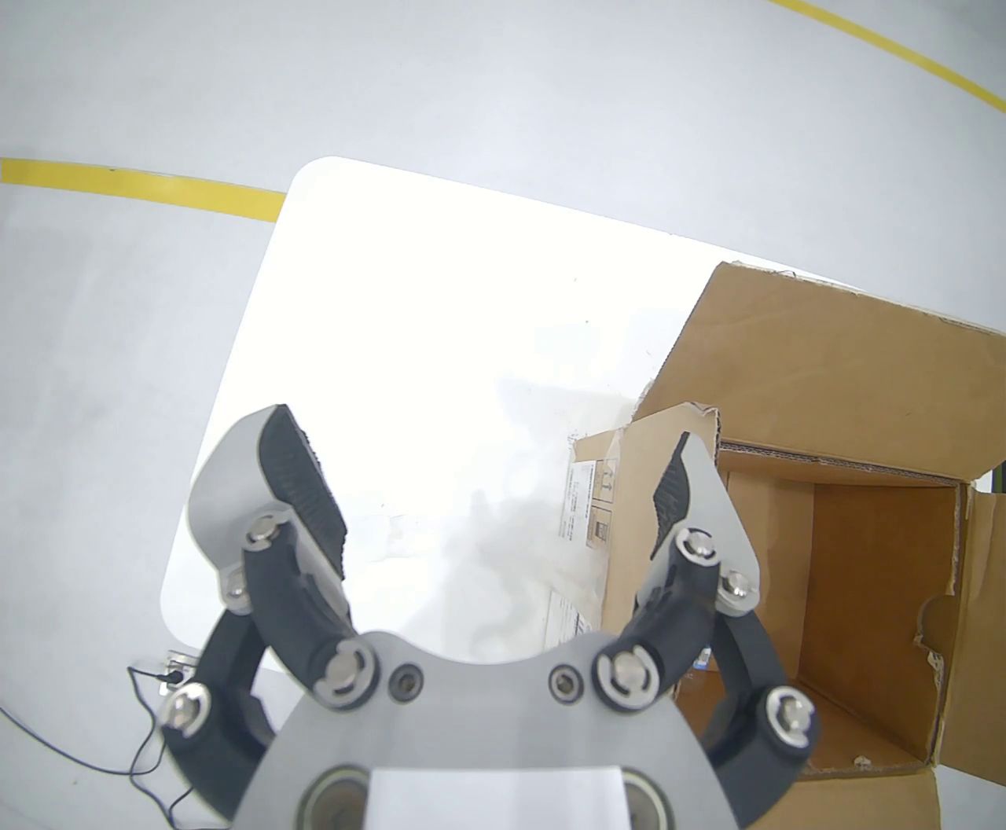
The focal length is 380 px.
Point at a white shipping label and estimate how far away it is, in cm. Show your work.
Location: (574, 523)
Edges: (572, 541), (582, 461)
Span in pixels = √((582 − 572)² + (541 − 461)²) = 81 px
Actual span ≈ 8.3 cm
Distance = focal length × actual span / span in pixels = 380 × 8.3 / 81 = 38.9 cm
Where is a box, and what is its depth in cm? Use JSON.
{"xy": [853, 424], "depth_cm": 24.0}
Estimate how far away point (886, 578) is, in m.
0.320
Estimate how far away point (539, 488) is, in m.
0.415
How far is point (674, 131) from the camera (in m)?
1.182
